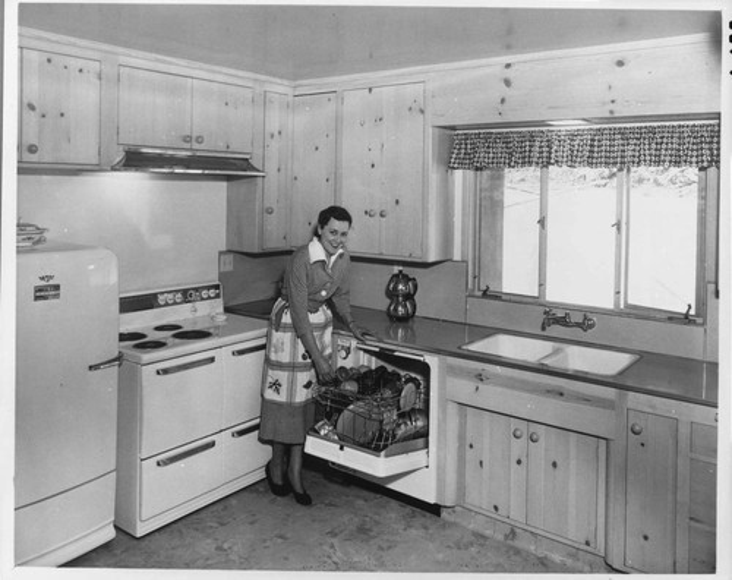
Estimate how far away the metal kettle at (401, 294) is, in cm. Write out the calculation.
Opposite edges: (402, 269), (397, 321)
Physical size ≈ 29.6 cm
Size in the image = √((402 − 397)² + (321 − 269)²) = 52 px
Focal length ≈ 680 px
Distance from the camera = focal length × physical size / size in the image = 680 × 29.6 / 52 = 387.1 cm
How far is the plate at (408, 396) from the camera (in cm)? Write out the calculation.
Opposite edges: (409, 382), (407, 410)
Physical size ≈ 13.3 cm
Size in the image = √((409 − 407)² + (410 − 382)²) = 28 px
Distance from the camera = focal length × physical size / size in the image = 680 × 13.3 / 28 = 323.0 cm
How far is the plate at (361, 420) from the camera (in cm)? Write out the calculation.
Opposite edges: (335, 422), (381, 422)
Physical size ≈ 20.9 cm
Size in the image = 381 − 335 = 46 px
Distance from the camera = focal length × physical size / size in the image = 680 × 20.9 / 46 = 309.0 cm
